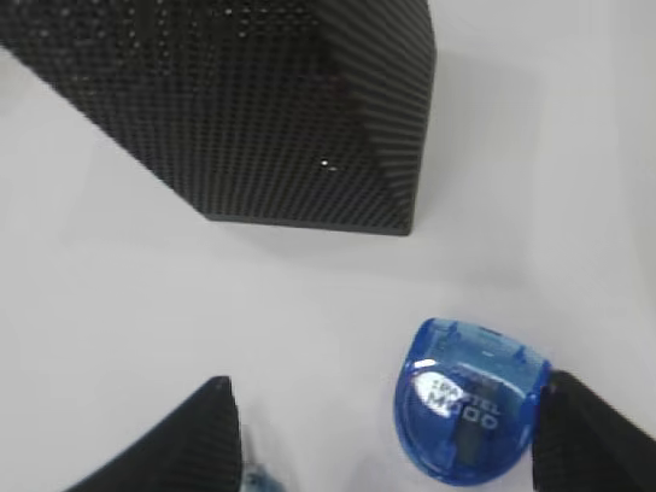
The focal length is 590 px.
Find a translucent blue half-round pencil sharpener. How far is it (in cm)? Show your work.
Pixel: (468, 402)
Edge pixels: (444, 483), (486, 328)
Apparent size = √((486 - 444)² + (483 - 328)²) = 161 px
Actual size ≈ 4.1 cm
Depth = focal length × actual size / apparent size = 590 × 4.1 / 161 = 15.0 cm
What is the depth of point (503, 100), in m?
0.194
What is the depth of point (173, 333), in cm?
19.0
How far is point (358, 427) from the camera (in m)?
0.169
